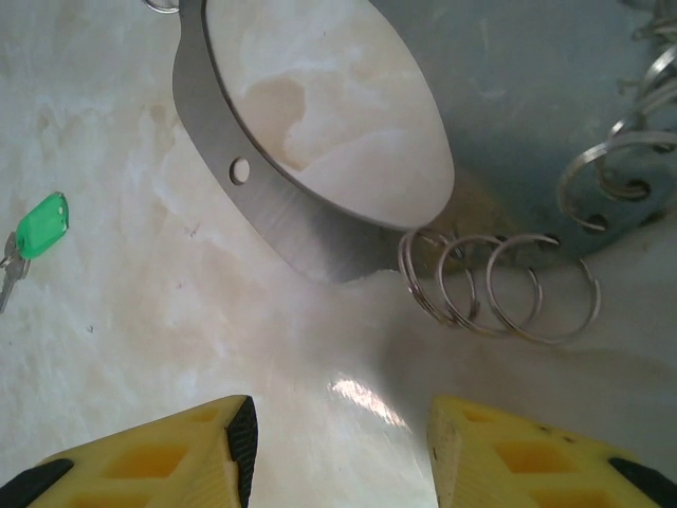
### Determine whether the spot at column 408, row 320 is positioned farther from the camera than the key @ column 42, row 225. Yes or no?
No

